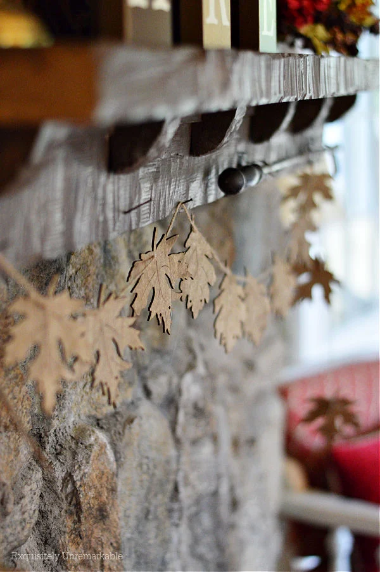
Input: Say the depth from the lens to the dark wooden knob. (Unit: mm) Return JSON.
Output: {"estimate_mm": 905}
